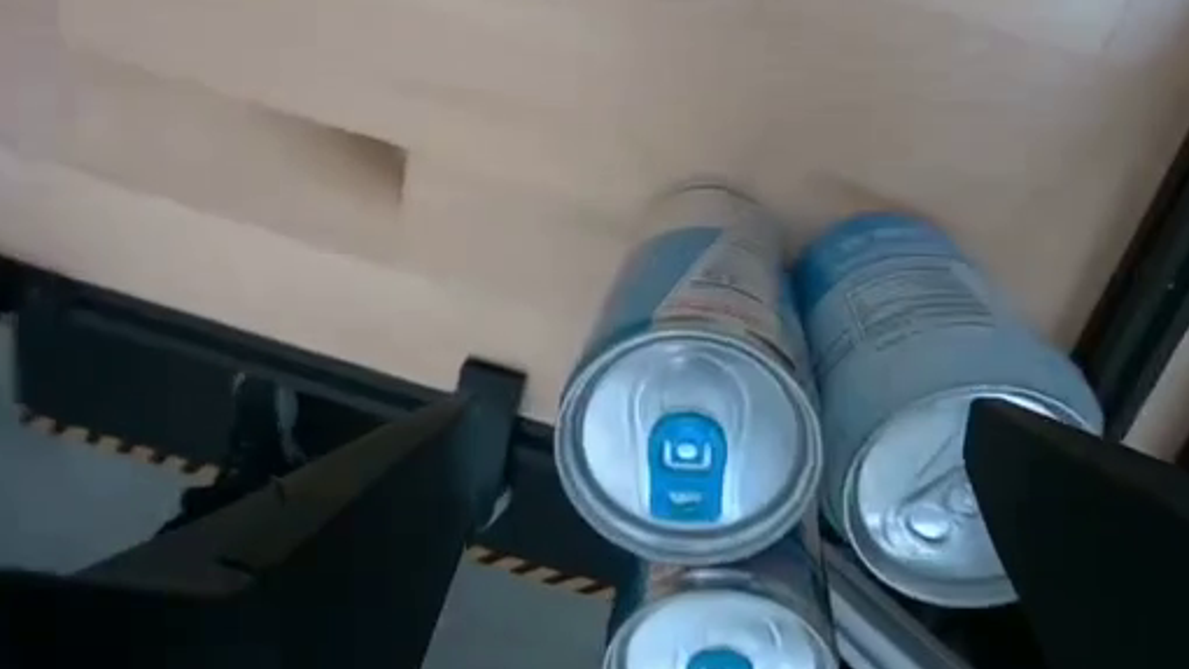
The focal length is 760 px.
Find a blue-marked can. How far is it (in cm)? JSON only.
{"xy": [924, 348], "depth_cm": 15.9}
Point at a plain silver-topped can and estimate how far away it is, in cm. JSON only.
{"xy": [723, 630], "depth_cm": 16.4}
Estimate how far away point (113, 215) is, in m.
0.288
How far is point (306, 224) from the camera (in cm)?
28.1
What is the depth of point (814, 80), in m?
0.246
